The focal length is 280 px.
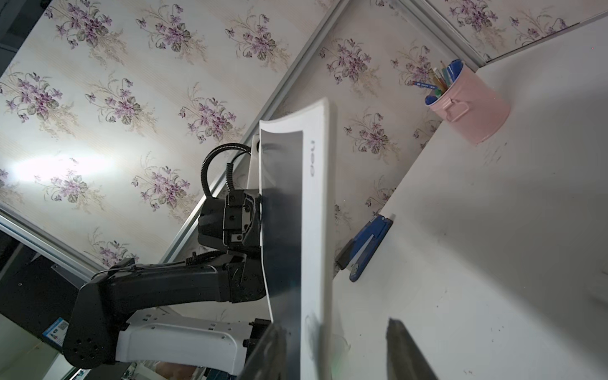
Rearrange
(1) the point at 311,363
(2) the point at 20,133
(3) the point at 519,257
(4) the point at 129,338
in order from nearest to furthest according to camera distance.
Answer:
(1) the point at 311,363 → (3) the point at 519,257 → (4) the point at 129,338 → (2) the point at 20,133

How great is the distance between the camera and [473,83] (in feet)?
1.443

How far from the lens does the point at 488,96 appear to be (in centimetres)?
44.5

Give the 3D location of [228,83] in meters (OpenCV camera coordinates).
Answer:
(-0.187, -0.250, 0.715)

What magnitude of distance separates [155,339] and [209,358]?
8.3cm

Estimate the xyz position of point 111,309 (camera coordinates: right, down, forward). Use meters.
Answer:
(-0.273, 0.158, 0.439)

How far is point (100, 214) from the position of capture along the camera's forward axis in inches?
29.62

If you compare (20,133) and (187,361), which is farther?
(20,133)

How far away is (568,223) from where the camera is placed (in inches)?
10.23

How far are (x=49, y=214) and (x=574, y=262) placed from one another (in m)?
1.002

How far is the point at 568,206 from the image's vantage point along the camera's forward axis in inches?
10.57

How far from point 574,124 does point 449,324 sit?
10.82 inches

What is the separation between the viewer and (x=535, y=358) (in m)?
0.228

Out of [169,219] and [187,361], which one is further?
[169,219]

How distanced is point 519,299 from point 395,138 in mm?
558

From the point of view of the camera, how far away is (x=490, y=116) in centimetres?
44.7

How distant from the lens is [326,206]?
0.311 ft

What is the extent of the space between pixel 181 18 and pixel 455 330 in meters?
0.802

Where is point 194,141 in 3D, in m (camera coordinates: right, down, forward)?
(-0.272, -0.116, 0.733)

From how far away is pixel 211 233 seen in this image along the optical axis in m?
0.441

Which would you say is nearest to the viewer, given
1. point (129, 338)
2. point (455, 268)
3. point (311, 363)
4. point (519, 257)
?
point (311, 363)

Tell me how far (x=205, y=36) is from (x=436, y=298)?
0.718 meters

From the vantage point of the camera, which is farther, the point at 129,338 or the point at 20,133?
the point at 20,133
